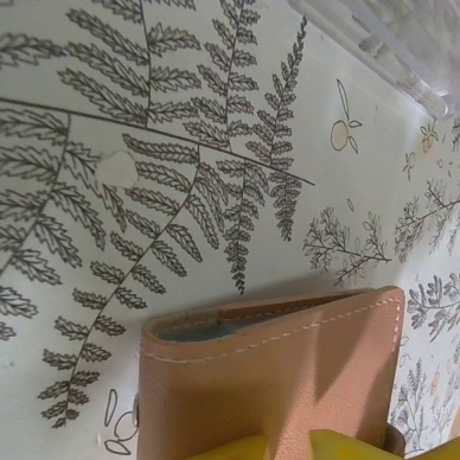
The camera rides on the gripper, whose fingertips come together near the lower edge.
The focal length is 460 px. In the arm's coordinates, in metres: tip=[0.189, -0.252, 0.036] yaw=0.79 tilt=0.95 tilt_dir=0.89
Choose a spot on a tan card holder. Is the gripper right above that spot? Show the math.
Tan card holder: pixel (282, 368)
Spot straight below the gripper: (273, 446)
Gap right in the picture: about 0.004 m
Gap up in the picture: about 0.017 m
Picture right, in the arm's axes = (cos(yaw), sin(yaw)) = (cos(0.79), sin(0.79)) = (0.704, 0.710)
Picture up, in the arm's axes = (-sin(yaw), cos(yaw)) = (-0.710, 0.704)
Move = gap right * picture right + gap up * picture up = 0.004 * (0.704, 0.710) + 0.017 * (-0.710, 0.704) = (-0.009, 0.015) m
Target = tip + move = (0.189, -0.252) + (-0.009, 0.015) = (0.180, -0.237) m
Length of the move = sqrt((-0.009)^2 + 0.015^2) = 0.017 m
Lined up (within 0.02 m)? 0.017 < 0.02, so yes
